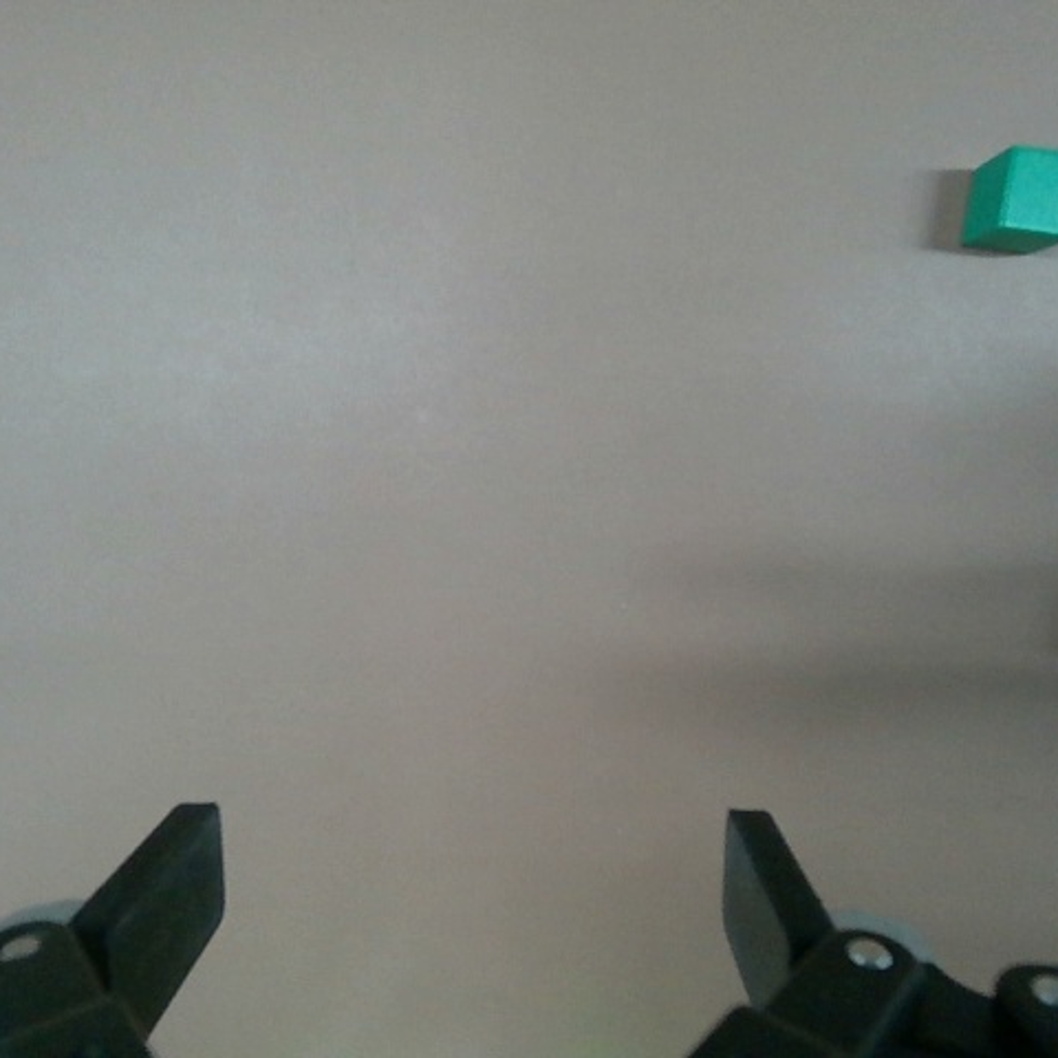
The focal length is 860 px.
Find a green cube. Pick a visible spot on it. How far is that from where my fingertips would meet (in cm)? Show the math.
Where the fingertips would meet: pixel (475, 861), depth ≈ 16.4 cm
Green cube: pixel (1030, 192), depth ≈ 51.6 cm
Forward = object depth - fingertip depth = 51.6 - 16.4 = 35.2 cm
Right of the fingertips ≈ 31.6 cm
Down from the fingertips ≈ -27.3 cm
Total distance = √(forward² + right² + down²) = √(35.2² + 31.6² + (-27.3)²) = 54.6 cm
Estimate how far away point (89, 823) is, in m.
0.63
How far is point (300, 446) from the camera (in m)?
0.59
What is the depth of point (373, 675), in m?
0.61
